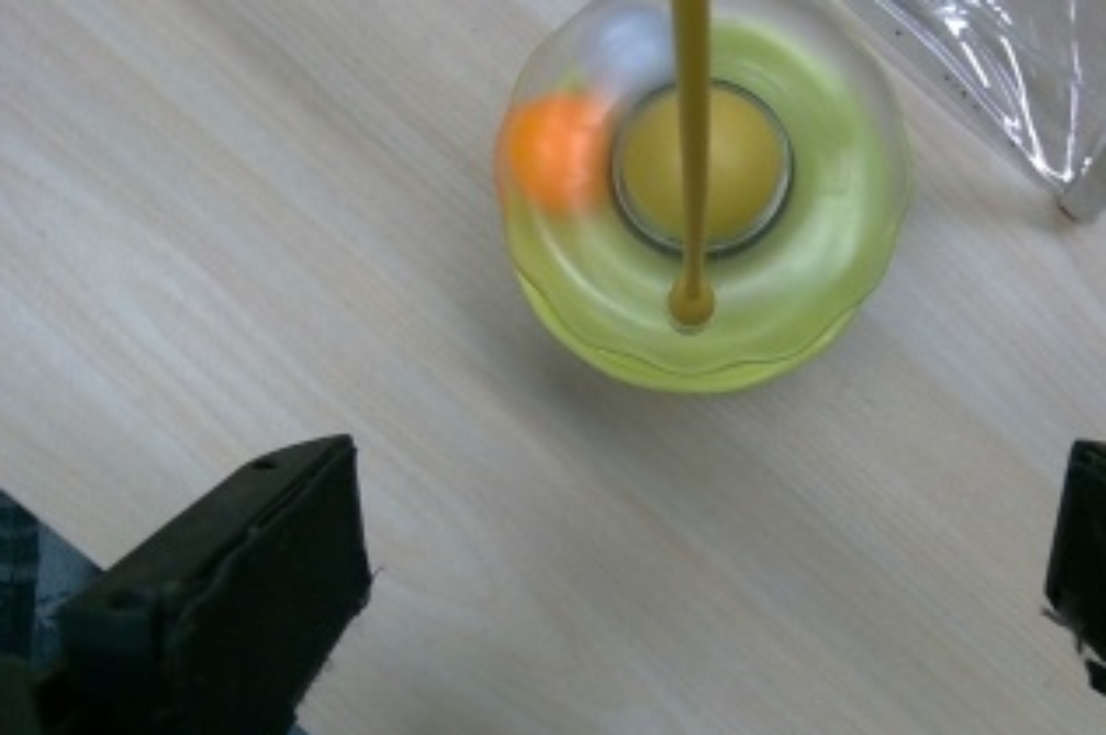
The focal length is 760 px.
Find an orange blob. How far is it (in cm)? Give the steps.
Location: (558, 131)
Opposite edges: (554, 96), (554, 211)
Size in pixels = 211 - 96 = 115 px
Physical size: about 2.4 cm
Depth = focal length * physical size / size in pixels = 760 * 2.4 / 115 = 15.9 cm
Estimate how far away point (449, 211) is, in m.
0.205
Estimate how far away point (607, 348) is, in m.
0.156
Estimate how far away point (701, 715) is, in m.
0.216
